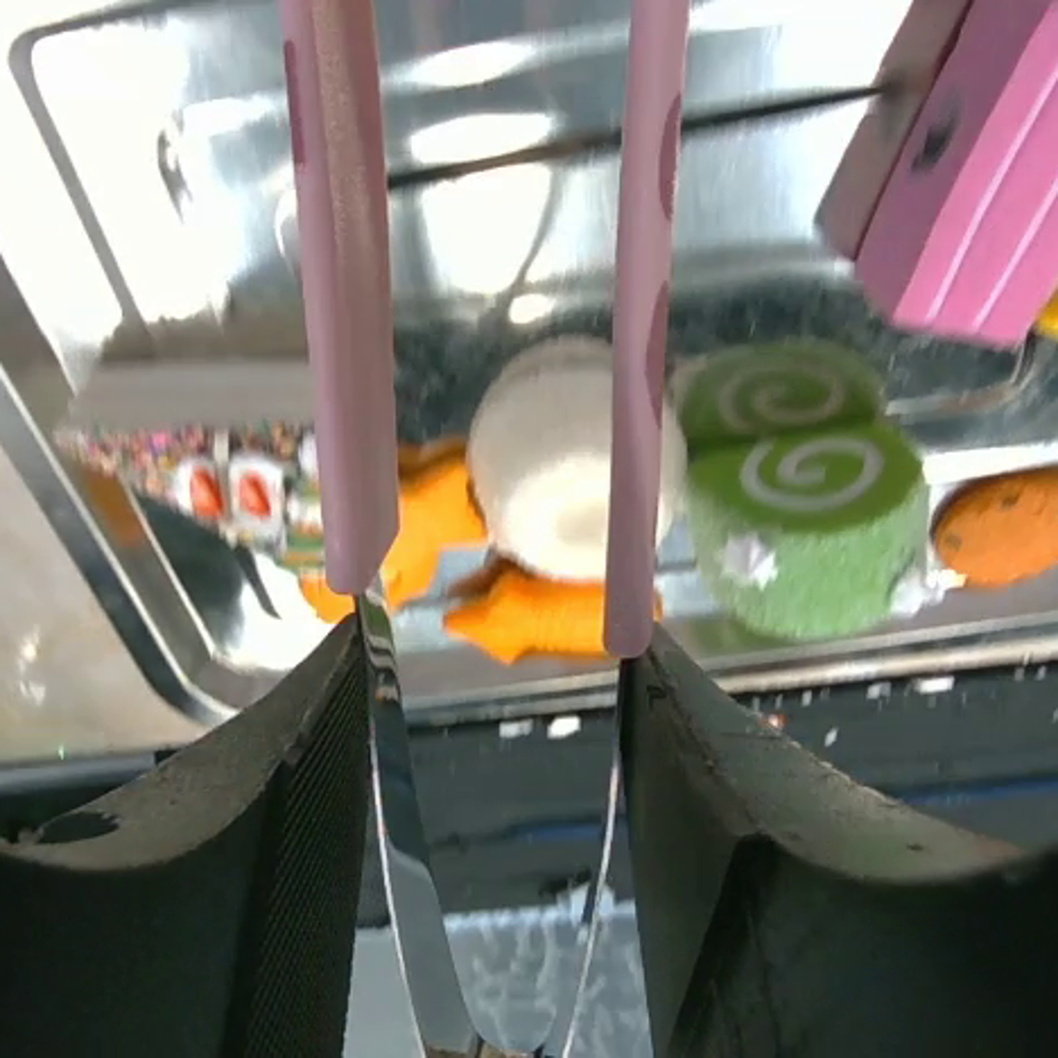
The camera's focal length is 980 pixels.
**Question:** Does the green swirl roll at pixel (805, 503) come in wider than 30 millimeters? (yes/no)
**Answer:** yes

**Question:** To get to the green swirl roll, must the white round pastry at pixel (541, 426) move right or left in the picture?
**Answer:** right

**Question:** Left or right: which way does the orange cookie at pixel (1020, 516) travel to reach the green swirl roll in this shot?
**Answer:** left

